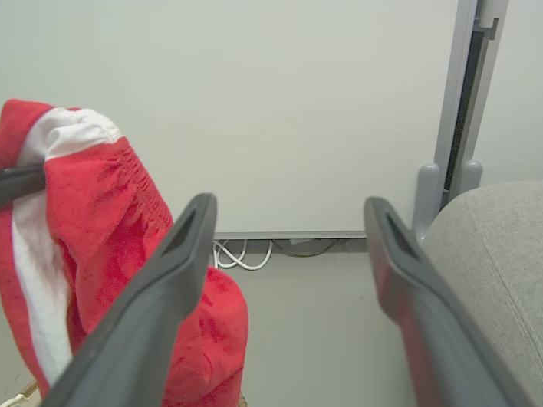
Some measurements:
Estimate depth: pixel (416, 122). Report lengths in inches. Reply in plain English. Relative to the camera, pixel (416, 122) sits at a depth of 25.7 in.
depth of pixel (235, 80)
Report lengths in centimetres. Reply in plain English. The camera is separated from pixel (235, 80) by 64.3 cm.
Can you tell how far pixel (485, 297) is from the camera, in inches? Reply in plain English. Pixel (485, 297) is at a depth of 12.9 in.
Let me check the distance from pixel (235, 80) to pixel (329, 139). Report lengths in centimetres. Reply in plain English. The distance separating pixel (235, 80) and pixel (329, 139) is roughly 19.7 cm.
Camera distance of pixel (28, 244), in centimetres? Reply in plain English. In camera coordinates, pixel (28, 244) has a depth of 16.3 cm.
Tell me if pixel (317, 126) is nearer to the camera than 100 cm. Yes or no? Yes
